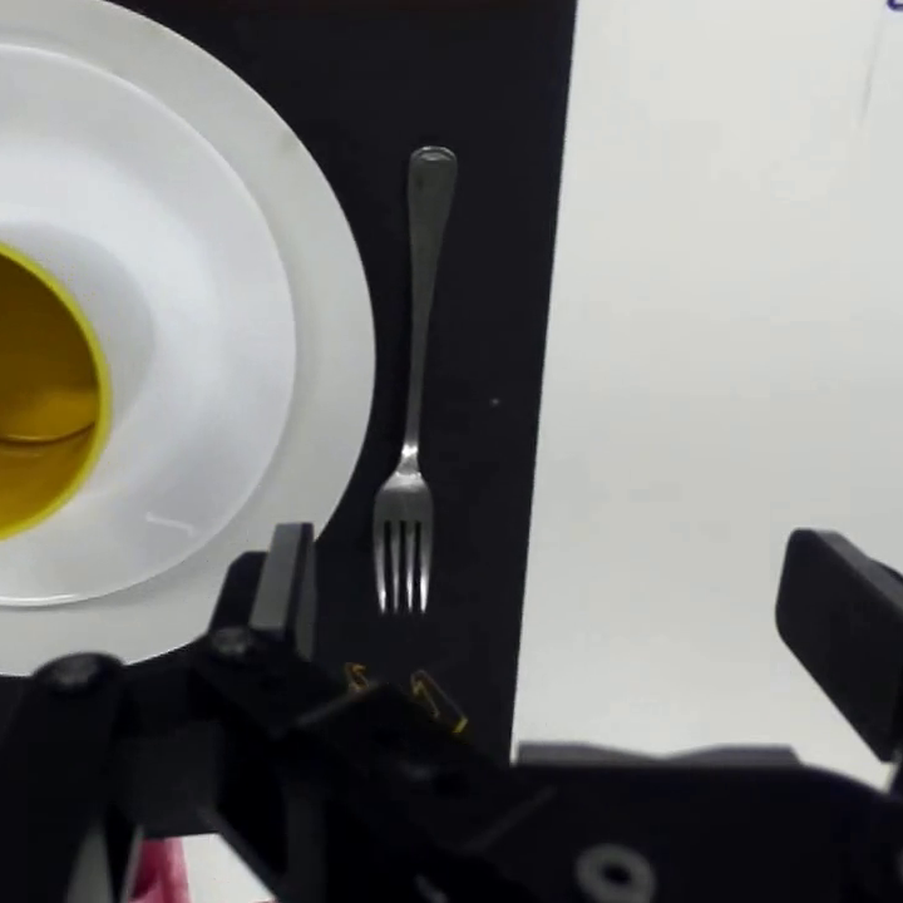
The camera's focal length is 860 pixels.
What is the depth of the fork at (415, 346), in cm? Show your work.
True span ~ 19.0 cm
Edges: (398, 611), (428, 146)
Apparent span = sqrt((428 - 398)**2 + (611 - 146)**2) = 466 px
Distance from the camera = focal length * true span / apparent span = 860 * 19.0 / 466 = 35.1 cm
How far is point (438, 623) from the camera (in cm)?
37.8
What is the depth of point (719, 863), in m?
0.08
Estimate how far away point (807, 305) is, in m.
0.35
